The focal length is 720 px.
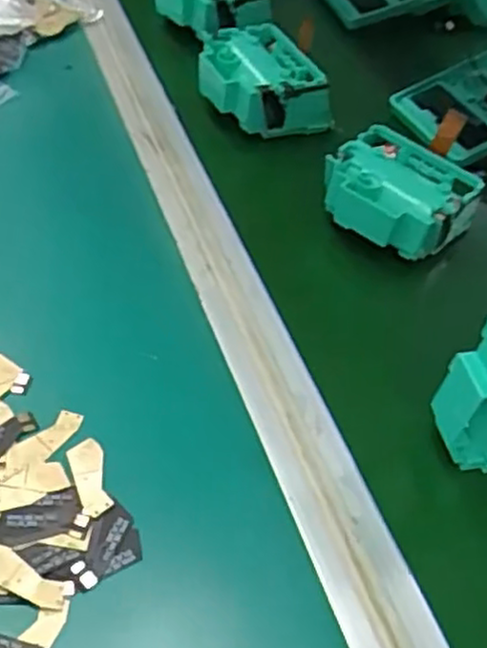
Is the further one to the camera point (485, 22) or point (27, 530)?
point (485, 22)

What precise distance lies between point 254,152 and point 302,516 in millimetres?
253

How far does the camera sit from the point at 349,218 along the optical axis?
41.1 centimetres

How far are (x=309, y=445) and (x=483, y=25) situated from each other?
1.525ft

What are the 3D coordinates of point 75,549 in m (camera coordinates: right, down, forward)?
(-0.065, 0.087, 0.272)

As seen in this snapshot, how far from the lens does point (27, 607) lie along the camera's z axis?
0.835 ft

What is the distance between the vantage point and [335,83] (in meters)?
0.66

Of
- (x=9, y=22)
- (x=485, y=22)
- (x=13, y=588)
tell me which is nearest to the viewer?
(x=13, y=588)

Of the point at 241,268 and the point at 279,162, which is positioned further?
the point at 279,162

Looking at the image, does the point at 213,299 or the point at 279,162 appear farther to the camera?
the point at 279,162

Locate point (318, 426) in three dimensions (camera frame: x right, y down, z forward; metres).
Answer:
(0.034, 0.047, 0.330)

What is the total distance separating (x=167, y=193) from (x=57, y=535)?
0.23m

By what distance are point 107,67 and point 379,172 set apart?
0.23 m

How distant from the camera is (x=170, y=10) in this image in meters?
0.57

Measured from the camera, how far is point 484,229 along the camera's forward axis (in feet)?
1.53

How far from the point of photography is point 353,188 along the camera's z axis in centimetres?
40.5

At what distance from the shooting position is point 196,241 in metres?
0.41

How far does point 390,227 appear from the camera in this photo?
400 millimetres

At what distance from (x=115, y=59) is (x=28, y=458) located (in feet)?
1.15

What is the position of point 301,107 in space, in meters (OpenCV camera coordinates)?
(0.036, -0.138, 0.474)

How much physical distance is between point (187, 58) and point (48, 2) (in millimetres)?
121

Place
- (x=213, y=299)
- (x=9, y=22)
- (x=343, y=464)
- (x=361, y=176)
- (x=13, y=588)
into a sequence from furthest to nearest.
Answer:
1. (x=9, y=22)
2. (x=361, y=176)
3. (x=213, y=299)
4. (x=343, y=464)
5. (x=13, y=588)

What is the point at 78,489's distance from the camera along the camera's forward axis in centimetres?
28.9
